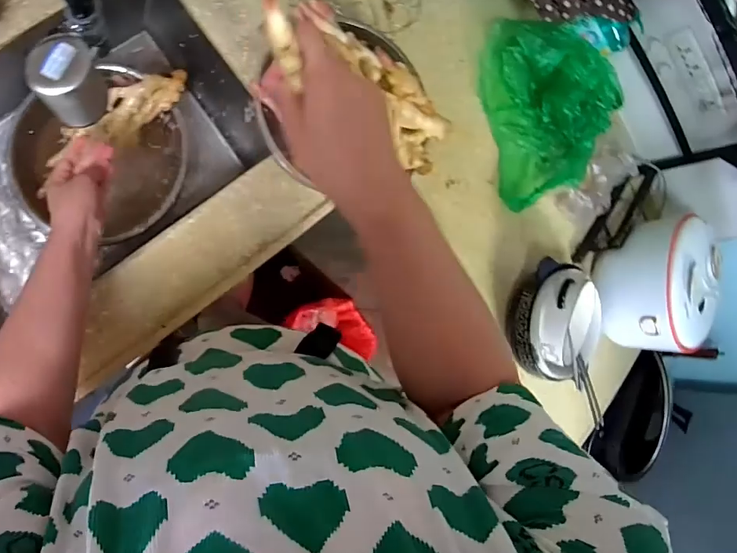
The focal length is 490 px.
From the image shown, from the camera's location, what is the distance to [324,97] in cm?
30.3

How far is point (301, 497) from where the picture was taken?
0.244 m

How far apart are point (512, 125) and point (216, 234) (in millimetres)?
580

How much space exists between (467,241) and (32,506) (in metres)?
0.710

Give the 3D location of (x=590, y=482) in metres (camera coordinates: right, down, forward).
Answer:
(0.145, 0.131, 0.262)

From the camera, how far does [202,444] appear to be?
0.267 m

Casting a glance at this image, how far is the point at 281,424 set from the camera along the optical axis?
0.976 feet

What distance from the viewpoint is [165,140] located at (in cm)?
69.3

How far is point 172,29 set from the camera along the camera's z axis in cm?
70.4

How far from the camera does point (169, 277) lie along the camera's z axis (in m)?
0.561

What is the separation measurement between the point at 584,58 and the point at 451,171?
0.330 metres

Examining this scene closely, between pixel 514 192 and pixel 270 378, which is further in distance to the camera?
pixel 514 192

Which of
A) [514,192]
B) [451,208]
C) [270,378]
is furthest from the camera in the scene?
[514,192]

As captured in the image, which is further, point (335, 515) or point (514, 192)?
point (514, 192)

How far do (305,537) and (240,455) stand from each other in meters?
0.065

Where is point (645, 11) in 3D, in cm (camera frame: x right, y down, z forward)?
(57.5, -45.9, 72.5)

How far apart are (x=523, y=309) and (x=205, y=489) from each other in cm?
63.1

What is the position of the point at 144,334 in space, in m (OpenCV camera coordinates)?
(-0.275, 0.080, 0.560)

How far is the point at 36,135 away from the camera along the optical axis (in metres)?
0.596

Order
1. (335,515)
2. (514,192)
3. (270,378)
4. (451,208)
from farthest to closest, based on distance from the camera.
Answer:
1. (514,192)
2. (451,208)
3. (270,378)
4. (335,515)

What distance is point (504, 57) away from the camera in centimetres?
81.6

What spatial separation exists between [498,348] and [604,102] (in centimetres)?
64.8
